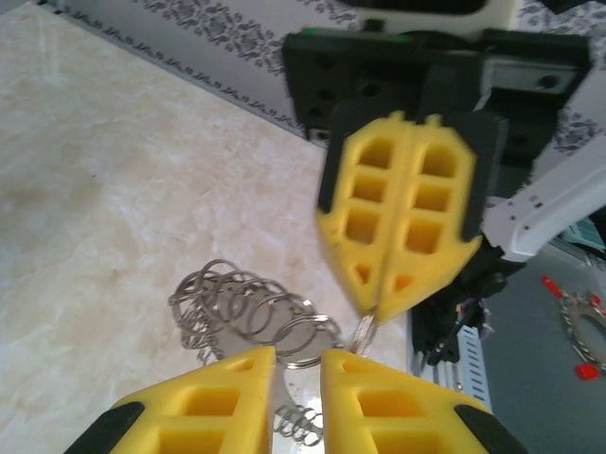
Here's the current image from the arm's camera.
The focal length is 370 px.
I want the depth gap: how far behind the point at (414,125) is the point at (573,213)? 274 mm
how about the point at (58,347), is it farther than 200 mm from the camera yes
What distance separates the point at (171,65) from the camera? 715 mm
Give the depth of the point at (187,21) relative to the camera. 655 mm
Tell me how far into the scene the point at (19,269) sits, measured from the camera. 351 mm
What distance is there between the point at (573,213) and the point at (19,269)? 562 mm
